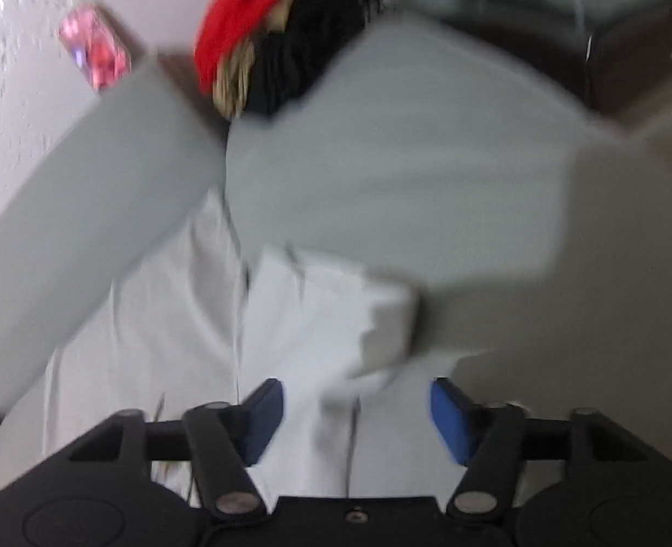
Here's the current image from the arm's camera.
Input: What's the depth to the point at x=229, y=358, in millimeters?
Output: about 342 mm
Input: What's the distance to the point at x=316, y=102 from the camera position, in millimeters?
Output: about 366 mm
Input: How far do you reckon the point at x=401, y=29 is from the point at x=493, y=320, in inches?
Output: about 14.1 in
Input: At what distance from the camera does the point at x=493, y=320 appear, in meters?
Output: about 0.165 m
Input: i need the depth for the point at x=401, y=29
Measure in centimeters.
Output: about 37.9 cm
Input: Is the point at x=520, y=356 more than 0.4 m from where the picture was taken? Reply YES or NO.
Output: NO
